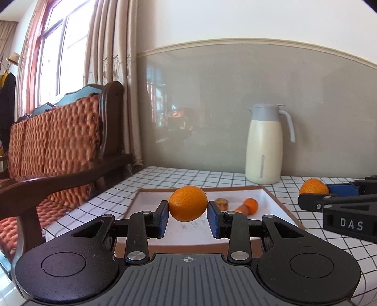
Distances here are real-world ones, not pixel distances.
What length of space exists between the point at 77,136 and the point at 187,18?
2.503ft

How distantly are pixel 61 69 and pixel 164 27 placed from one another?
42.20 inches

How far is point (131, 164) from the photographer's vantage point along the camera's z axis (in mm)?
825

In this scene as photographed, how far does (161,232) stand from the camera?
3.98 inches

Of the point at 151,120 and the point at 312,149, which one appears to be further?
the point at 151,120

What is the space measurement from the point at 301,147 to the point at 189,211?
675mm

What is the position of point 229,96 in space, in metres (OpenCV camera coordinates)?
(0.167, -0.268, 0.669)

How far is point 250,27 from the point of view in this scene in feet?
1.859

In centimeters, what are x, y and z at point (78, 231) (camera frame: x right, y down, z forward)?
(-5.6, 3.5, 7.2)

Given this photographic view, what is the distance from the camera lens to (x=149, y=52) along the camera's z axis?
71.7 centimetres

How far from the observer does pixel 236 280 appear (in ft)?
0.155

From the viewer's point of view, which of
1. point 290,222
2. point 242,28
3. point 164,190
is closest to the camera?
point 290,222

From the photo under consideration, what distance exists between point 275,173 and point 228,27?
0.648 metres

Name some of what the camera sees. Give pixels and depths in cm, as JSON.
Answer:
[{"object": "grey lid", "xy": [266, 112], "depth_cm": 52.0}, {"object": "orange woven cushion", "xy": [59, 141], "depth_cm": 74.3}]

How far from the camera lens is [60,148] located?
0.734 m

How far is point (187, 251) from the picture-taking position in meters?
0.236

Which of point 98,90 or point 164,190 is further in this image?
point 98,90

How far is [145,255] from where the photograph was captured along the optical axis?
61 mm
